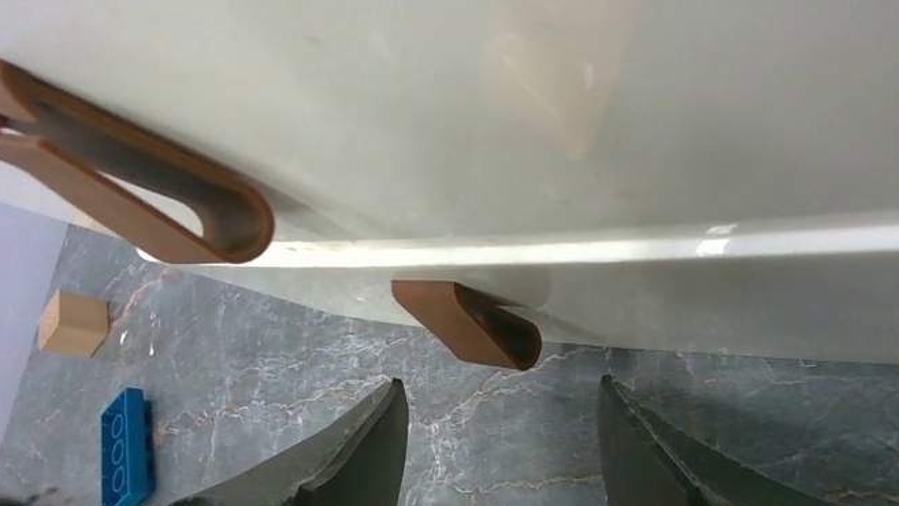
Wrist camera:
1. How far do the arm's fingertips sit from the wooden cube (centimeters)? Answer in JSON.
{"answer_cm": 36.1}
